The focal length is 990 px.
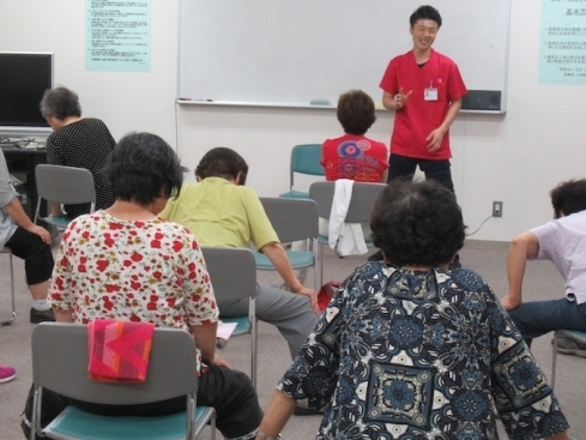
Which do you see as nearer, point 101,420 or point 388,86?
point 101,420

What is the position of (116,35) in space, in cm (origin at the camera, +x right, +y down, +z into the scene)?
(-134, -140, 752)

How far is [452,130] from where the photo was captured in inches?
281

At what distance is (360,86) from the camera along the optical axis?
7202mm

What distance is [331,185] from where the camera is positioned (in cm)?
519

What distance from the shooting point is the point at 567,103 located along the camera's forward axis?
700 centimetres

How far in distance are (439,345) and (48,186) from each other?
3.84 meters

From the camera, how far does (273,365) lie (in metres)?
4.45

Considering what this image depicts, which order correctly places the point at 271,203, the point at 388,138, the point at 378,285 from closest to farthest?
the point at 378,285 < the point at 271,203 < the point at 388,138

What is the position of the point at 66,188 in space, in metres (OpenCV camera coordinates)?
(-1.22, -0.17, 5.31)

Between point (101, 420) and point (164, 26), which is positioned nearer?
point (101, 420)

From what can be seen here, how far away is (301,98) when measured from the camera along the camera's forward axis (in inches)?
287

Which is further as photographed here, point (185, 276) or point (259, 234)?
point (259, 234)

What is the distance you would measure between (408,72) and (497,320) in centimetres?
430

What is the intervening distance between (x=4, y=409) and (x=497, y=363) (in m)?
2.47

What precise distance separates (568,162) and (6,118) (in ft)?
13.7

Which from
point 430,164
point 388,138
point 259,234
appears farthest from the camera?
point 388,138

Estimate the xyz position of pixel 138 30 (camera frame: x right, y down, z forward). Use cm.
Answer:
(-117, -143, 748)

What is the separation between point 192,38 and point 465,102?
2.07m

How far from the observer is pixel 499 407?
201 centimetres

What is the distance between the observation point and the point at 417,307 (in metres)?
1.93

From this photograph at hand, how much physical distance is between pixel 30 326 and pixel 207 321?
2.66 metres

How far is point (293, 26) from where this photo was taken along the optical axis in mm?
7211
